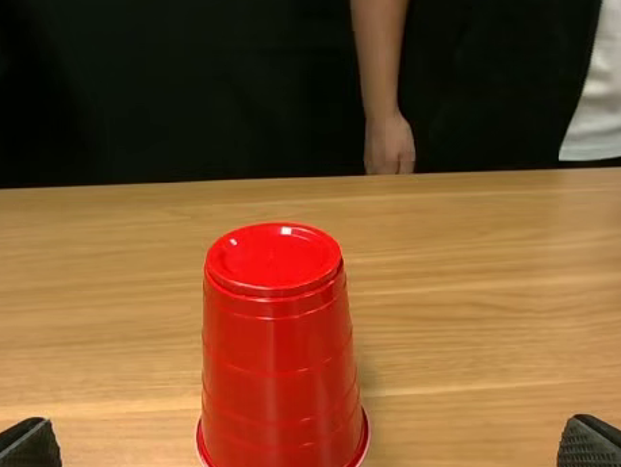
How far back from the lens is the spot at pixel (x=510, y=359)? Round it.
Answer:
34 centimetres from the camera.
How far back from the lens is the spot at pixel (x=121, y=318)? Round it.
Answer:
38 centimetres from the camera.
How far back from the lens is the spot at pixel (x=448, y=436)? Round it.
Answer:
29 centimetres from the camera.
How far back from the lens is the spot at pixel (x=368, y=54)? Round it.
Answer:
63 centimetres from the camera.
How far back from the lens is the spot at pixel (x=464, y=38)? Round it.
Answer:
63 centimetres from the camera.
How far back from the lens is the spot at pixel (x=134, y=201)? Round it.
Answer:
57 centimetres from the camera.
